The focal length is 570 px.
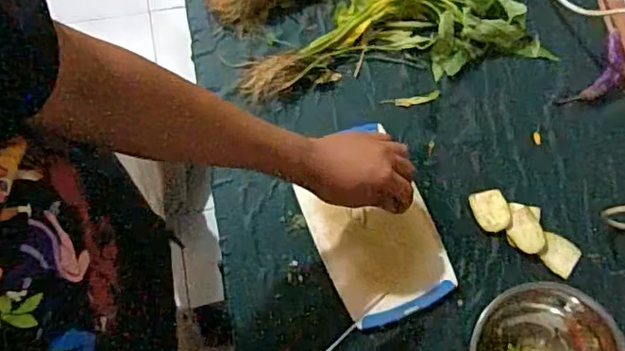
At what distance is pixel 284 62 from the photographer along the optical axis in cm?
75.8

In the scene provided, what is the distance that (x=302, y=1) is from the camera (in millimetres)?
798

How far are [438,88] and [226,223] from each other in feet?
1.113

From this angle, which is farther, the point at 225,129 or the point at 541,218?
the point at 541,218

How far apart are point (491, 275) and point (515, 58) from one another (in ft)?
0.997

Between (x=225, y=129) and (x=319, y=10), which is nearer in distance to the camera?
(x=225, y=129)

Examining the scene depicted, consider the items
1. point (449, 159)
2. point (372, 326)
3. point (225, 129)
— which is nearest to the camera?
point (225, 129)

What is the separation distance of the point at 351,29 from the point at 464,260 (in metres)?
0.343

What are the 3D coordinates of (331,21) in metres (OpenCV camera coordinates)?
(0.027, -0.216, 0.800)

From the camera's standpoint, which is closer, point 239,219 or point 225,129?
point 225,129

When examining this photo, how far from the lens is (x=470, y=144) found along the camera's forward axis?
77.2 cm

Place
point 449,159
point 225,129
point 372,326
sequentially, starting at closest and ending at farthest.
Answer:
point 225,129 → point 372,326 → point 449,159

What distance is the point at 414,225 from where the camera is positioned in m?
0.713

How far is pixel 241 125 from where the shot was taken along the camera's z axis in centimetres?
52.5

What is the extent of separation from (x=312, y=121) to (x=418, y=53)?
175 millimetres

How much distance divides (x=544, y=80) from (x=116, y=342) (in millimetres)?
640

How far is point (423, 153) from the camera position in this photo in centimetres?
76.6

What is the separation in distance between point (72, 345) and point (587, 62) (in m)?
0.733

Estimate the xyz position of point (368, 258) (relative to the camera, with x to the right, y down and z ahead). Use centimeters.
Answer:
(7.0, 10.3, 71.5)

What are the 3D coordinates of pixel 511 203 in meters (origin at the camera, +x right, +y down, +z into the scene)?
(0.258, 0.036, 0.742)

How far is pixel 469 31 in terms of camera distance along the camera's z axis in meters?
0.785

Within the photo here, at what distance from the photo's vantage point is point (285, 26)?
0.788 metres

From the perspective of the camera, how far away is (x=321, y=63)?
2.532 ft
